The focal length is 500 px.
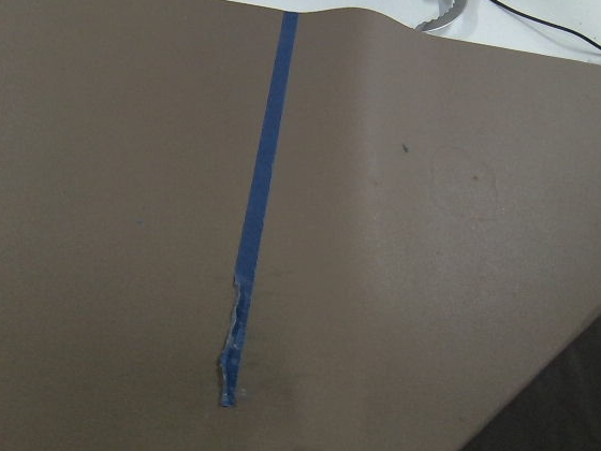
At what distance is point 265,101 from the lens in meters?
0.298

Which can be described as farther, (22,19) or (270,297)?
(22,19)

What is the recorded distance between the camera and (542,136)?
31.0cm

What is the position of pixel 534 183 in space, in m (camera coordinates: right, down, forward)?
(0.137, -0.025, 0.291)

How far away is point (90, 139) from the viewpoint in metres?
0.271

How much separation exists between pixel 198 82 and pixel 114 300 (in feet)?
0.464

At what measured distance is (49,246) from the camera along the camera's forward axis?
23.8 centimetres

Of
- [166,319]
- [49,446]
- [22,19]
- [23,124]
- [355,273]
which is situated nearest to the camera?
[49,446]

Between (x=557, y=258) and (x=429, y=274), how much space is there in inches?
2.91

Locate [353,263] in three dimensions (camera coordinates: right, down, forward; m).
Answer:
(0.027, 0.019, 0.252)

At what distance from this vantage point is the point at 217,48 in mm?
315

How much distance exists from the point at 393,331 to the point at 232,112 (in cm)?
15.3

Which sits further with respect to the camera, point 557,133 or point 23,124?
point 557,133

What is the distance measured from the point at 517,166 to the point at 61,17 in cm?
29.6

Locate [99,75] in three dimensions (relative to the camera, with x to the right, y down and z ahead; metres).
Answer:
(-0.118, -0.088, 0.293)

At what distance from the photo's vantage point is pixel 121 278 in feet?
0.767

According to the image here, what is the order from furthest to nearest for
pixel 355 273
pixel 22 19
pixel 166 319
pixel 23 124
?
pixel 22 19 → pixel 23 124 → pixel 355 273 → pixel 166 319

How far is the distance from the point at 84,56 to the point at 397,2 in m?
0.347

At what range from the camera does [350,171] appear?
11.00 inches

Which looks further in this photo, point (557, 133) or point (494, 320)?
point (557, 133)

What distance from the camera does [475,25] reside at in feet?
1.706

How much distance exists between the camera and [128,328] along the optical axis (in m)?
0.223
